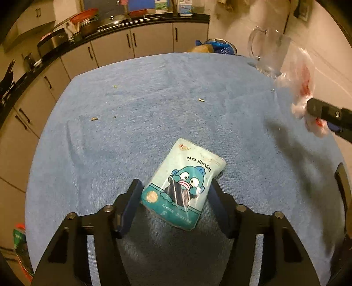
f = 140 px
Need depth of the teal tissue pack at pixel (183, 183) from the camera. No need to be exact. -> 11 centimetres
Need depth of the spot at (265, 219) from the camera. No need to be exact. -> 6 centimetres
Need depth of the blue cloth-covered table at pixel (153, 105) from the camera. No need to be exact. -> 20 centimetres
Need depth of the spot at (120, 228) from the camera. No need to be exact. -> 6 centimetres
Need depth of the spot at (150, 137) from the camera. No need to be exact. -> 16 centimetres
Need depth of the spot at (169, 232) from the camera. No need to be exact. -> 11 centimetres
